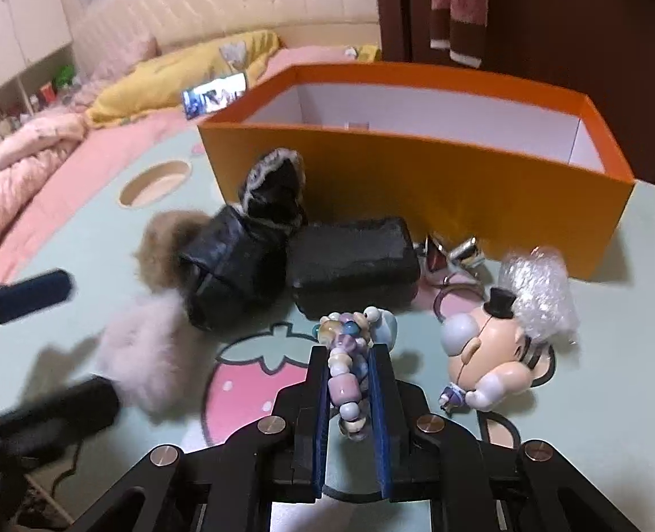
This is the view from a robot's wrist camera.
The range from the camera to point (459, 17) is 50 centimetres.
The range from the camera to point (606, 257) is 17 centimetres.
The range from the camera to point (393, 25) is 67 centimetres.
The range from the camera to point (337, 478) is 11 centimetres.
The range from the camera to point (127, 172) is 32 centimetres.
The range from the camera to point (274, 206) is 16 centimetres.
